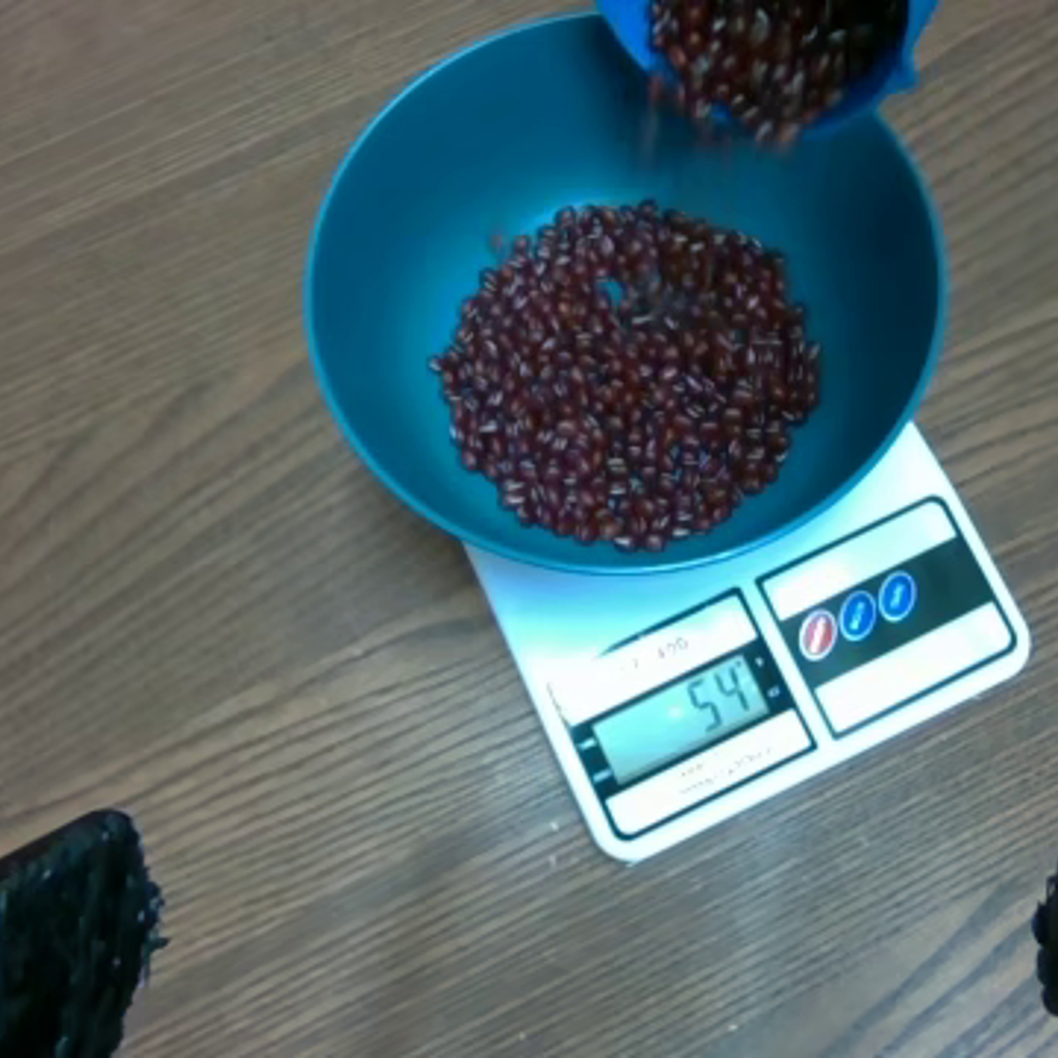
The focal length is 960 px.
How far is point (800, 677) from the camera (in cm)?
29.9
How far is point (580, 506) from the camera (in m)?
0.29
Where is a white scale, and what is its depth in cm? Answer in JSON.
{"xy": [721, 674], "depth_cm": 29.9}
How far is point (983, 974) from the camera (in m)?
0.29
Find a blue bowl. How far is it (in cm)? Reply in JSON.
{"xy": [518, 133], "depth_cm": 29.7}
